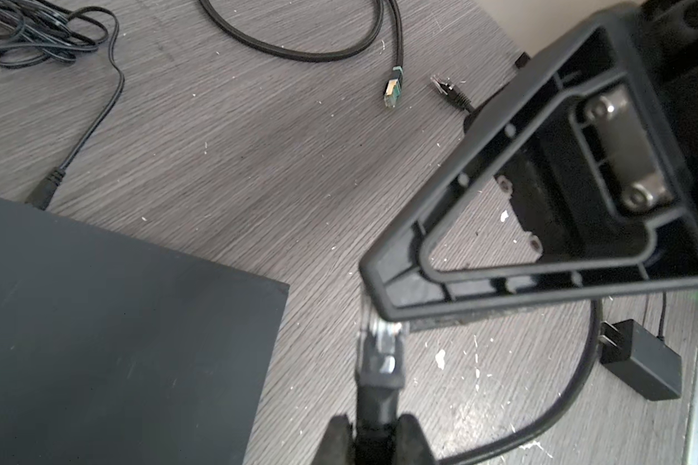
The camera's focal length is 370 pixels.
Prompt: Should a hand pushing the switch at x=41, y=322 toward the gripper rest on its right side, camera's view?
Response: no

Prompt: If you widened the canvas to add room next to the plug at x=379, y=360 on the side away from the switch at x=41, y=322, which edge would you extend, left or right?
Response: right

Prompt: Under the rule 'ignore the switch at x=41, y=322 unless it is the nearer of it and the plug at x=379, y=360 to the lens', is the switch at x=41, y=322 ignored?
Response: yes

